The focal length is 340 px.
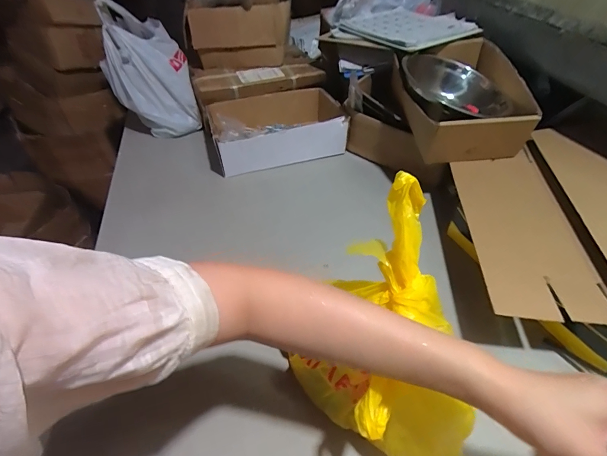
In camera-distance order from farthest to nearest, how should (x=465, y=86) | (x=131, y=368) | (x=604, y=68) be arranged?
(x=465, y=86)
(x=604, y=68)
(x=131, y=368)

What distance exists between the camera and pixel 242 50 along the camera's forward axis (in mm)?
967

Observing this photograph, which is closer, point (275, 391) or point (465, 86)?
point (275, 391)

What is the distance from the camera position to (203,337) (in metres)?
0.262

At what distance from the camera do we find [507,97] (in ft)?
2.345

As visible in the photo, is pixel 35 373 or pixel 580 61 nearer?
pixel 35 373

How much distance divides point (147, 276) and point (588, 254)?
0.663m

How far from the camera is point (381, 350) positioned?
302 mm

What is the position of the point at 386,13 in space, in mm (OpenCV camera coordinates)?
(233, -605, 965)

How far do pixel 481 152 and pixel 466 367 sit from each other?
56.4cm

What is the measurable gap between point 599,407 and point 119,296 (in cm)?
34.0

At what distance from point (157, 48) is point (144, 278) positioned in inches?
39.19

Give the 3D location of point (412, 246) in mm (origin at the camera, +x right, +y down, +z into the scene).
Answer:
(114, 19, 357)

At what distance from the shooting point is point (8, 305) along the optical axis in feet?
0.579

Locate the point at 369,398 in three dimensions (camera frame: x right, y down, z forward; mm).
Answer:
(64, 166, 333)

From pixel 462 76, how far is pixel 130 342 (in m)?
0.832

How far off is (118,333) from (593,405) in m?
0.333

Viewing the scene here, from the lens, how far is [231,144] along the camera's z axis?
2.756 ft

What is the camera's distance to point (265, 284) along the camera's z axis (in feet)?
1.045

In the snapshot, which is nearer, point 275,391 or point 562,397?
point 562,397

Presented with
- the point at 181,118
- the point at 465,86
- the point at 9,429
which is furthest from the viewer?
the point at 181,118

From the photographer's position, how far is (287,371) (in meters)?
0.539

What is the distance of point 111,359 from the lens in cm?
21.1
